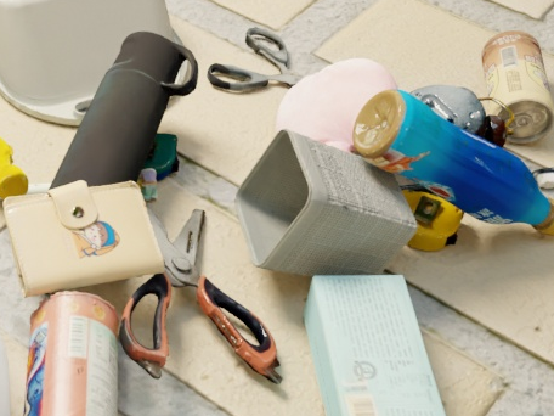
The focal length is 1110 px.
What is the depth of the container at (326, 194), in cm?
92.0
